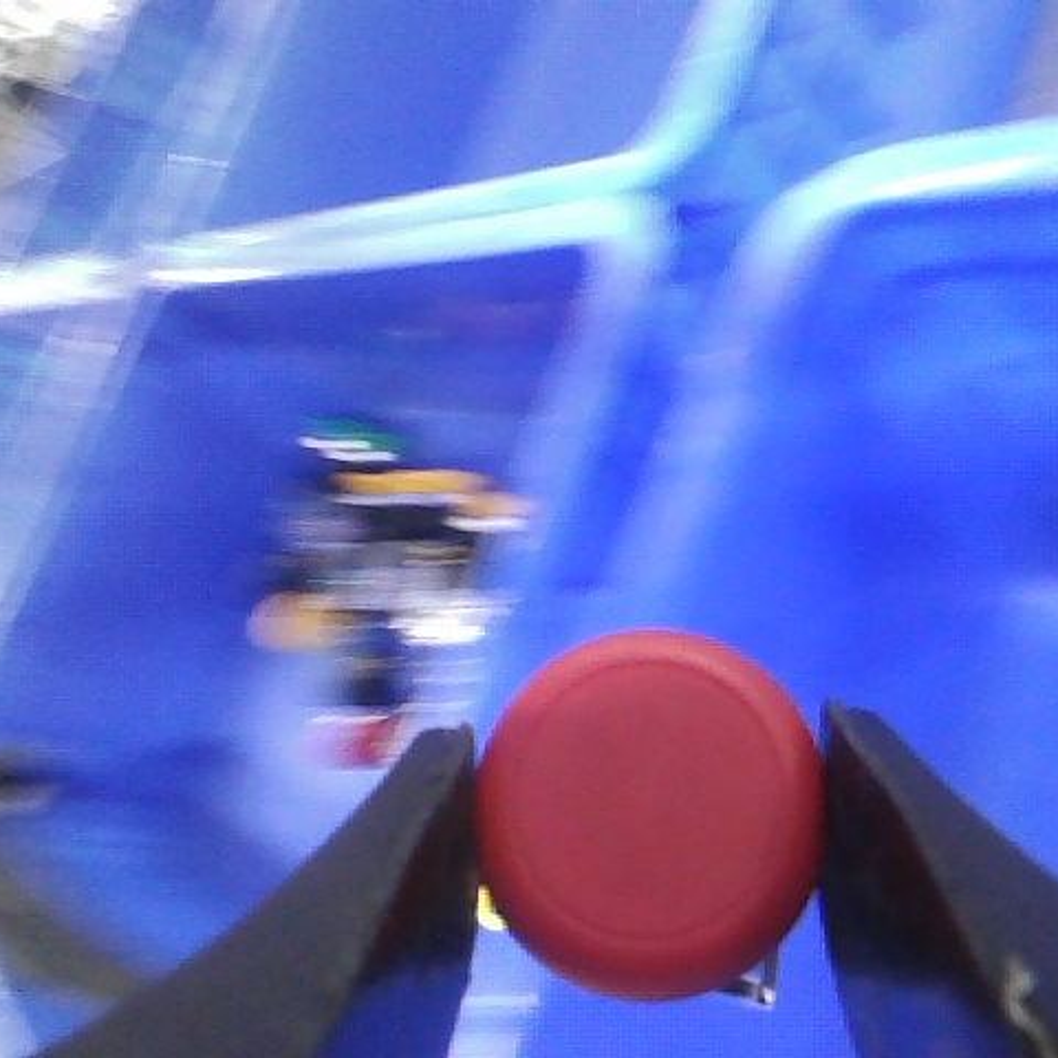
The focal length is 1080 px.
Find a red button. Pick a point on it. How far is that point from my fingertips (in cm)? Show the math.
Where the fingertips would meet: pixel (649, 799), depth ≈ 11.7 cm
Red button: pixel (653, 812), depth ≈ 11.9 cm
Ahead = object depth - fingertip depth = 11.9 - 11.7 = 0.2 cm
Right of the fingertips ≈ 0.0 cm
Down from the fingertips ≈ 0.2 cm
Straight-line distance = √(ahead² + right² + down²) = √(0.2² + 0.0² + 0.2²) = 0.3 cm
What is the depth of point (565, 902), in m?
0.117
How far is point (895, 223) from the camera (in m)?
0.242
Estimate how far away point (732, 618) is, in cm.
23.9
